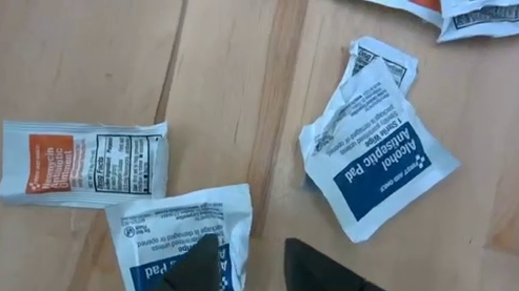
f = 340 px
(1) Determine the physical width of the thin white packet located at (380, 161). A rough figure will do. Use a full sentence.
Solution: The thin white packet located at (380, 161) is roughly 2 in across.
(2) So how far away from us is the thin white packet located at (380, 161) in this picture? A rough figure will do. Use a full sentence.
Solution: The thin white packet located at (380, 161) lies at roughly 5 in from the camera.
